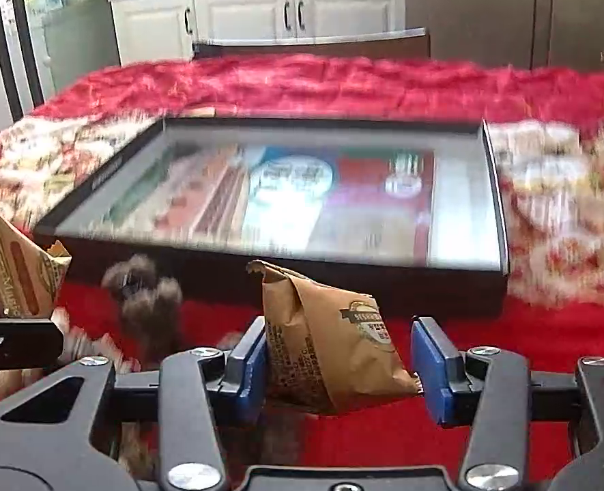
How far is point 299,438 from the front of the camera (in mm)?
222

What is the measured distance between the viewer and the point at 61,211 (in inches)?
14.56

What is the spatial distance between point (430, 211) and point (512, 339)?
0.14m

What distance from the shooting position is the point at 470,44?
139.6 centimetres

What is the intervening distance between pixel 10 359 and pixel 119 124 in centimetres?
50.1

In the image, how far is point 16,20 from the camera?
168.7 cm

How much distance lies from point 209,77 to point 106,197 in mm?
358

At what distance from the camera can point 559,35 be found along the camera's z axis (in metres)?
1.28

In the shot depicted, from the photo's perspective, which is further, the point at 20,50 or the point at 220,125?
the point at 20,50

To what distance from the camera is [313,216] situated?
0.38m

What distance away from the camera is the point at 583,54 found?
128.3 cm

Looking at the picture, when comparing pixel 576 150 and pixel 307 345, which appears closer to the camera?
pixel 307 345

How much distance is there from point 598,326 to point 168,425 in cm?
27.2

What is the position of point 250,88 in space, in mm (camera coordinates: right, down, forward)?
(-71, -209, 657)

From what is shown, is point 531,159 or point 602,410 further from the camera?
point 531,159

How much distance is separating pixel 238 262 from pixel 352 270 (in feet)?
0.22

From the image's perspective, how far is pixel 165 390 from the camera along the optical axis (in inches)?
3.23

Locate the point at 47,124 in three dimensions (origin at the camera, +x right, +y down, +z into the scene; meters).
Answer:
(-0.364, -0.163, 0.643)

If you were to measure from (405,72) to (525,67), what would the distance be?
0.94m

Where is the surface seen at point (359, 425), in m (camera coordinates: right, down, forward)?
(0.026, 0.087, 0.234)

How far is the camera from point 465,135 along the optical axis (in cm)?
43.5

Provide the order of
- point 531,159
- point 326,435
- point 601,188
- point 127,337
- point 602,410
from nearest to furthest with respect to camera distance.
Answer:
point 602,410, point 326,435, point 127,337, point 601,188, point 531,159

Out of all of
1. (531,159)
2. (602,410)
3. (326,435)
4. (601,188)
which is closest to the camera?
(602,410)
